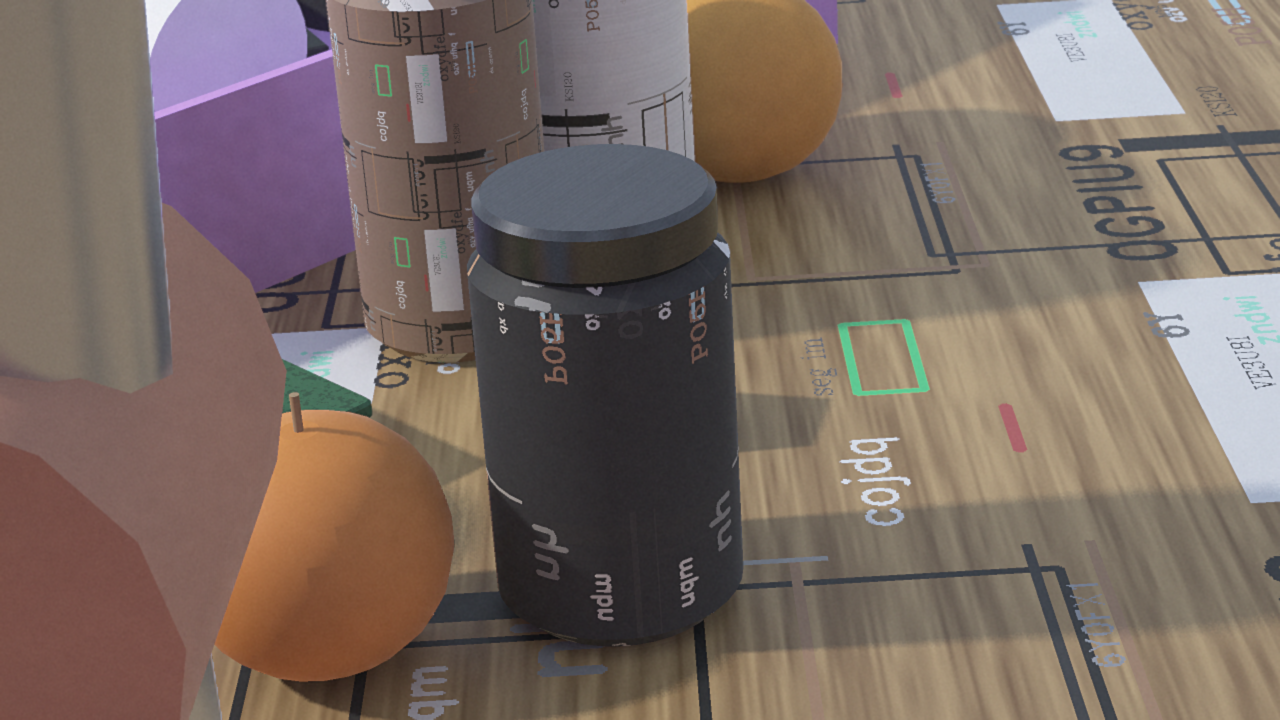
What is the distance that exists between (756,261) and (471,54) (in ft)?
0.511

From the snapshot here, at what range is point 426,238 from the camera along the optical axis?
0.755 metres

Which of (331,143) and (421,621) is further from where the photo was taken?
(331,143)

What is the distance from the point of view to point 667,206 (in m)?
0.579

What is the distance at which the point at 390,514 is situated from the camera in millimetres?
586

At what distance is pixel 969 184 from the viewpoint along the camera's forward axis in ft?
2.931

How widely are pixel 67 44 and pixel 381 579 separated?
0.228 meters

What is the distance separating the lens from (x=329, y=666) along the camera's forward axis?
1.946ft

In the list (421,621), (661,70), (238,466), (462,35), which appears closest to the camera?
(238,466)

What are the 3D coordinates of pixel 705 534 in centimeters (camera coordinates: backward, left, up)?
(-61.1, -1.7, -4.5)

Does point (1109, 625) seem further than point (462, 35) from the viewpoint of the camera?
No

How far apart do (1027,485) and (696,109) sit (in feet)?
0.789

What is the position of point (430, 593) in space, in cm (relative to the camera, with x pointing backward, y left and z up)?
(-59.9, 5.3, -5.9)

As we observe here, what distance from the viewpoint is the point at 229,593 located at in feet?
1.479

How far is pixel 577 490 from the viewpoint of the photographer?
1.953 ft

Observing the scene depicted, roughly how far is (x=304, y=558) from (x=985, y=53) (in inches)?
21.15

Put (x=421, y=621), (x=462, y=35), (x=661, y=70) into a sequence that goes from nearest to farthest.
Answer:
(x=421, y=621), (x=462, y=35), (x=661, y=70)

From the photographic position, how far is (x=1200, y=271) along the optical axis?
0.812 meters

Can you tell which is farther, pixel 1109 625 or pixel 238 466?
pixel 1109 625

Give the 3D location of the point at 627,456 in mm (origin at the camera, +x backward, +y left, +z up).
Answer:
(-590, 3, -24)

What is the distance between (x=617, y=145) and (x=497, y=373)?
7.1 cm

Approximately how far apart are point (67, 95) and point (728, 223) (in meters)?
0.502

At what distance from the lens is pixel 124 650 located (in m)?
0.399
